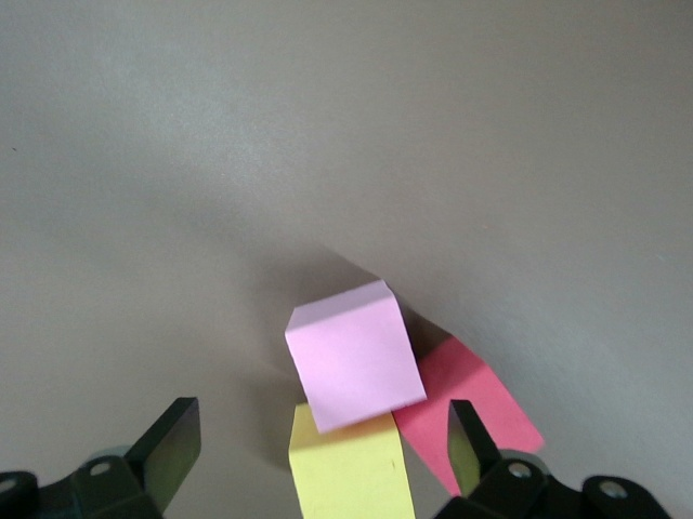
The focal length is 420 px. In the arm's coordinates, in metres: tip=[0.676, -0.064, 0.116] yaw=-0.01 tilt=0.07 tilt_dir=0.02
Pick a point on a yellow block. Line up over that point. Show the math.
Yellow block: at (350, 473)
Spot straight below the gripper: (323, 370)
Gap right in the image ≈ 0.014 m
Gap up in the image ≈ -0.060 m
Image right, in the arm's axes = (cos(yaw), sin(yaw)) = (cos(-0.01), sin(-0.01)) = (1.000, -0.010)
Image up, in the arm's axes = (-sin(yaw), cos(yaw)) = (0.010, 1.000)
Move = gap right × image right + gap up × image up = 0.014 × (1.000, -0.010) + (-0.060) × (0.010, 1.000) = (0.013, -0.060) m
Target = tip + move = (0.676, -0.064) + (0.013, -0.060) = (0.689, -0.124) m
Length of the move = √(0.013² + (-0.060)²) = 0.061 m
Already lined up (within 0.02 m)? 0.061 ≥ 0.02, so no
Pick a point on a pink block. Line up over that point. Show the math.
Pink block: at (350, 348)
Spot straight below the gripper: (323, 370)
Gap right in the image ≈ 0.014 m
Gap up in the image ≈ 0.011 m
Image right, in the arm's axes = (cos(yaw), sin(yaw)) = (cos(-0.01), sin(-0.01)) = (1.000, -0.010)
Image up, in the arm's axes = (-sin(yaw), cos(yaw)) = (0.010, 1.000)
Move = gap right × image right + gap up × image up = 0.014 × (1.000, -0.010) + 0.011 × (0.010, 1.000) = (0.014, 0.011) m
Target = tip + move = (0.676, -0.064) + (0.014, 0.011) = (0.690, -0.053) m
Length of the move = √(0.014² + 0.011²) = 0.018 m
Already lined up (within 0.02 m)? 0.018 < 0.02, so yes
